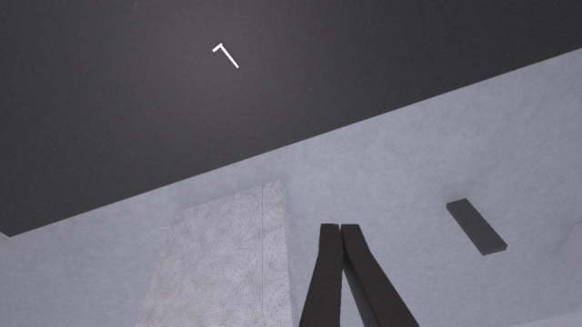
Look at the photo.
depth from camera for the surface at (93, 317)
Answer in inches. Approximately 81.6 inches.
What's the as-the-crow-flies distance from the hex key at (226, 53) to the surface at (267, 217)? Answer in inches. Roughly 37.0 inches.
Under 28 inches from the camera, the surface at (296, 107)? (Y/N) Y
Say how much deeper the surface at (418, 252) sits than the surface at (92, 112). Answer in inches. By about 61.6 inches.
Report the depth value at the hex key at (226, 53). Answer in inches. 12.9 inches or so.
